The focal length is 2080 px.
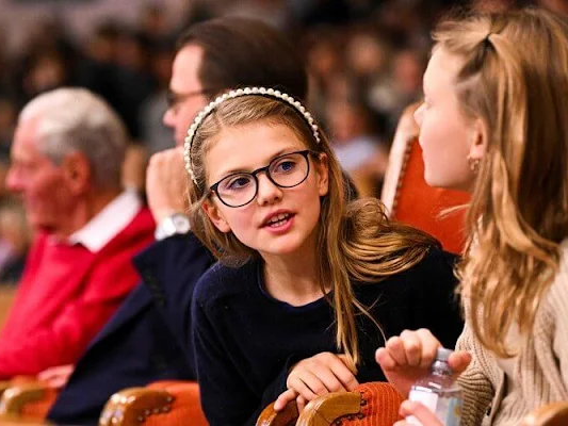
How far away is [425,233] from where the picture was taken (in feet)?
11.5

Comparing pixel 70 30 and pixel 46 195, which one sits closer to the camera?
pixel 46 195

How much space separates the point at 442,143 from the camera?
9.48ft

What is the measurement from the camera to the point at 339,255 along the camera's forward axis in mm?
3371

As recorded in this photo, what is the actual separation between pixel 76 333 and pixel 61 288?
0.27 m

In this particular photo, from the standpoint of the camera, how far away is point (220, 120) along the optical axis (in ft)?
11.2

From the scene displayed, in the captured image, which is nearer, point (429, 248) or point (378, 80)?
point (429, 248)

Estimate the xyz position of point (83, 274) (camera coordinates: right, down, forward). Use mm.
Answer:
(-512, 156, 5322)

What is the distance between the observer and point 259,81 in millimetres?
4496

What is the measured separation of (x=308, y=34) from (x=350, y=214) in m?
9.16

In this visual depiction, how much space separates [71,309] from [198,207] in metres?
1.79

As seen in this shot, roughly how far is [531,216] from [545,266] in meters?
0.07

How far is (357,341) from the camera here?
3.36 m

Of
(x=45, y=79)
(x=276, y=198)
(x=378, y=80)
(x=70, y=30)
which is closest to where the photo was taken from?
(x=276, y=198)

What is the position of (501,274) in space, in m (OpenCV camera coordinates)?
(0.28, 0.08, 2.72)

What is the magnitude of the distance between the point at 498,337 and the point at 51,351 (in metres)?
2.60

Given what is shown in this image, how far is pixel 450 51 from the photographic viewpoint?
2.91 metres

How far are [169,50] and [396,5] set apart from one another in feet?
6.95

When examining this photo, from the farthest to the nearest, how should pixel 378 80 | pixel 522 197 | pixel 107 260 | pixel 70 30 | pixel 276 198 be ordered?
pixel 70 30, pixel 378 80, pixel 107 260, pixel 276 198, pixel 522 197

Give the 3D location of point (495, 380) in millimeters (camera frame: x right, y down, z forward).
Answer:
(308, 245, 3043)

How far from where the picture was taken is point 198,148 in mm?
3465

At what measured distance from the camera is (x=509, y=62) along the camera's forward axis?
8.95 feet

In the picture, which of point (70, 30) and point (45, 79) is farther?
point (70, 30)
